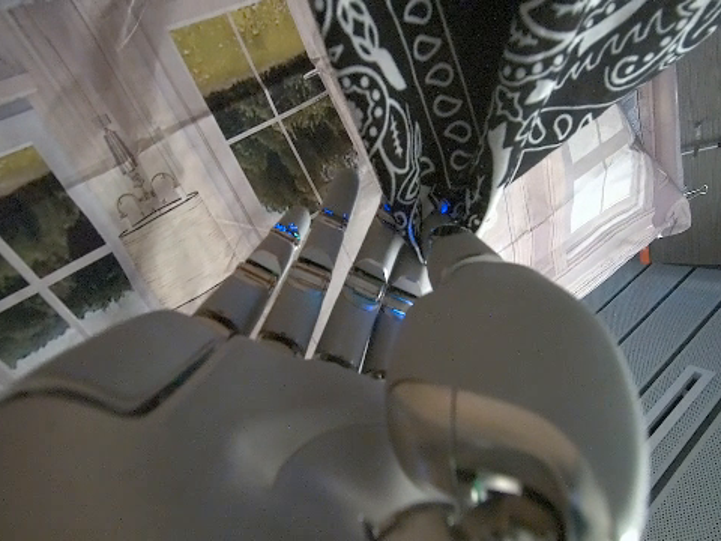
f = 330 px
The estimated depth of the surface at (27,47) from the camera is 15.0 inches.
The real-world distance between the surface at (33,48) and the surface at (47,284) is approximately 9.6 inches.
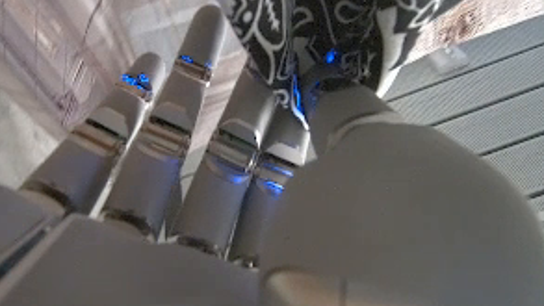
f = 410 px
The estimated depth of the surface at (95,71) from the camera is 26.7 inches.
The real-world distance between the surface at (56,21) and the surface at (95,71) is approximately 3.7 inches.
